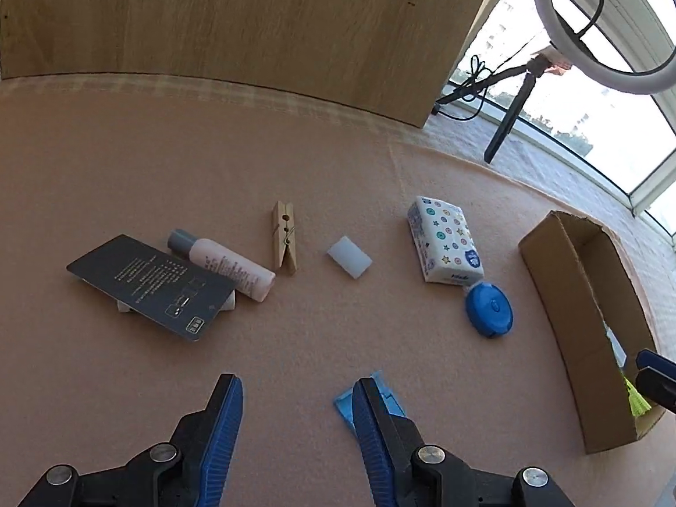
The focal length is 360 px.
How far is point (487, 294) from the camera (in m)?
0.279
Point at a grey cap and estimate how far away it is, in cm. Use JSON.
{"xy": [181, 242], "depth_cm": 21.7}
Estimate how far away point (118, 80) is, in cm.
30.7
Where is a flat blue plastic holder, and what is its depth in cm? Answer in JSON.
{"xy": [342, 404], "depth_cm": 20.8}
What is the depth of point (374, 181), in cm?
32.5
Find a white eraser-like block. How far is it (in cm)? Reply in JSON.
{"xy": [349, 256], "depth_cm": 25.5}
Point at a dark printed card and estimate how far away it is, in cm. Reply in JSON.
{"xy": [150, 285], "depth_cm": 19.6}
